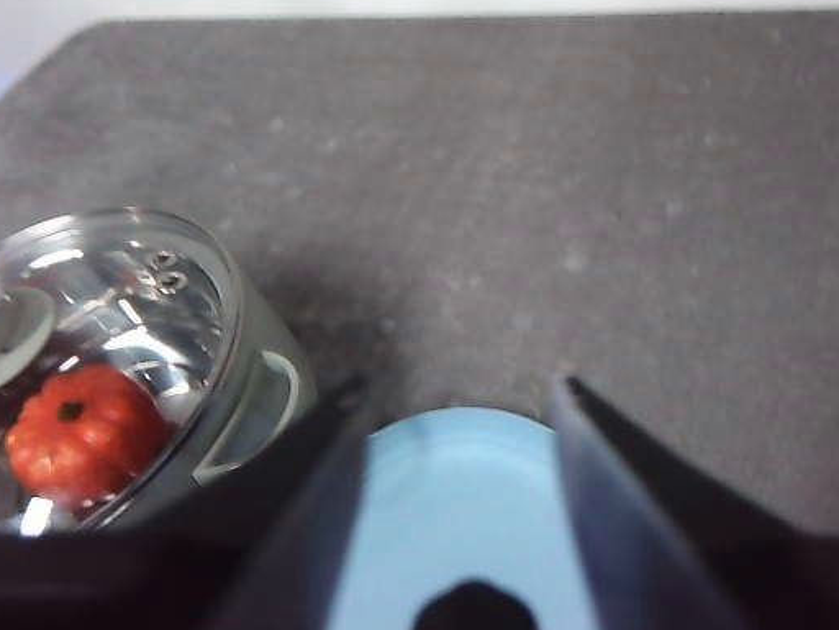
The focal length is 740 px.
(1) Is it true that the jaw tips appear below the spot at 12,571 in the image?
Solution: No.
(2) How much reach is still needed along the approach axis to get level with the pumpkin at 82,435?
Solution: Roughly 8.8 inches.
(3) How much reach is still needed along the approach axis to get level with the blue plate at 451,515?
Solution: Roughly 9.1 inches.
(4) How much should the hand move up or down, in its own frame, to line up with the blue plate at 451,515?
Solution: Shift 9.0 inches down.
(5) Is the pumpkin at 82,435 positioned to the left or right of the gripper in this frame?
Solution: Left, as far as I can tell.
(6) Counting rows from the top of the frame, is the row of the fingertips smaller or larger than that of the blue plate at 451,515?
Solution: The row number is smaller for the fingertips.
